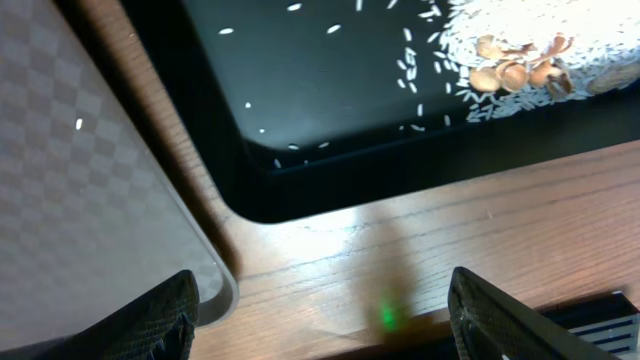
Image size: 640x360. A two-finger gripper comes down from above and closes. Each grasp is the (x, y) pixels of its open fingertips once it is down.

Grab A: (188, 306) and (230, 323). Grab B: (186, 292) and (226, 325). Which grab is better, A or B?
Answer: B

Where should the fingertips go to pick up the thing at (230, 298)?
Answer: [[195, 241], [237, 239]]

